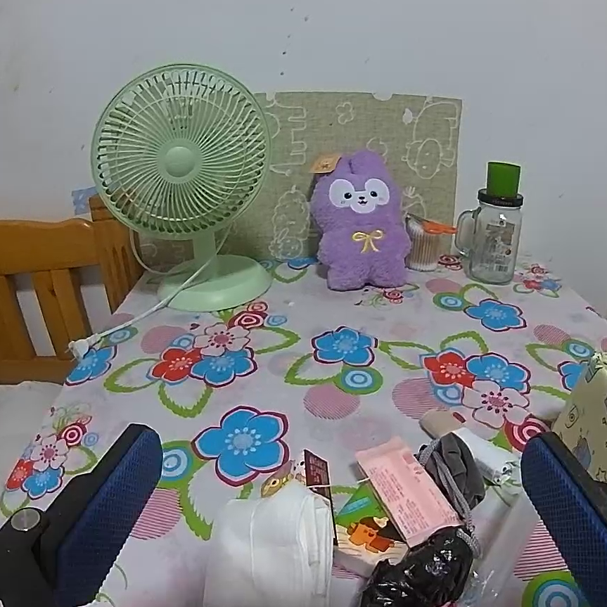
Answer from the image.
**Question:** Which one would leave more free room on a small plate if set down on it, the purple plush or the white cloth seen at <270, 547>?
**Answer:** the white cloth

**Question:** A curtain drawn across the picture starting from the left side would cover which first, the green fan or the pink packet seen at <406, 490>?
**Answer:** the green fan

**Question:** To grab the green fan from the side while staying clear of the pink packet seen at <406, 490>, approach from its right or left side, camera's view?
**Answer:** left

**Question:** For a close-range photo scan at the same distance, which of the white cloth seen at <270, 547> or the purple plush would take fewer shots to cover completely?
**Answer:** the white cloth

**Question:** If a torch held at the camera lights two identical objects, which ends up lit more weakly, the green fan or the pink packet seen at <406, 490>?
**Answer:** the green fan

